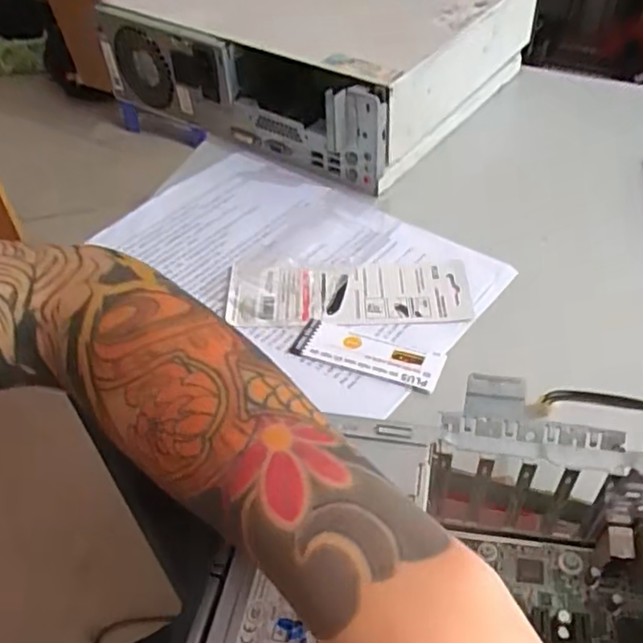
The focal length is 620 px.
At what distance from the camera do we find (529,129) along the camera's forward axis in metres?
0.75

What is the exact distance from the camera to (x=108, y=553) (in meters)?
1.28

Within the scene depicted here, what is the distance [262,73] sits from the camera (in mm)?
636

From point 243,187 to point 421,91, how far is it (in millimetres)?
184

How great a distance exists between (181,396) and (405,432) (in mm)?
104

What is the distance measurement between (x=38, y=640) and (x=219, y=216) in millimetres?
1054

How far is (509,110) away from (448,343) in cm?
41.2

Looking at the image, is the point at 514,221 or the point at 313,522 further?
the point at 514,221

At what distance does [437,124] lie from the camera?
2.106 ft

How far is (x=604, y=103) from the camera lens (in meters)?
0.75

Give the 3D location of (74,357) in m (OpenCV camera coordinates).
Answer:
(-0.098, 0.016, 0.264)

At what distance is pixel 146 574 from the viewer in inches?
49.72

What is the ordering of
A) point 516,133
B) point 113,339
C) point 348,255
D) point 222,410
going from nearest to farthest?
point 222,410
point 113,339
point 348,255
point 516,133

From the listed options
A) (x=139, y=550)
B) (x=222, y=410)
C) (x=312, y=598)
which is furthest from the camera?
(x=139, y=550)

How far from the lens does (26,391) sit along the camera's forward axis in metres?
1.32

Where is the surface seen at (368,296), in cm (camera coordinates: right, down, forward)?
(3.8, -1.7, 48.8)

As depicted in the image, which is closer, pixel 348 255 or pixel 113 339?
pixel 113 339

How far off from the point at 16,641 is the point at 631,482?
1.31 metres

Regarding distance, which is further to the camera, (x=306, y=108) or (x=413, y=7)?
(x=413, y=7)

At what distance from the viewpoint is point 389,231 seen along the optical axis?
54.5 centimetres

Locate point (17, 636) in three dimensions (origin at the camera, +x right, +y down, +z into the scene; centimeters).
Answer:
(-58.9, 61.6, 121.0)

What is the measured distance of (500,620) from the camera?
0.537ft

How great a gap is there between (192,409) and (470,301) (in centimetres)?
30.1
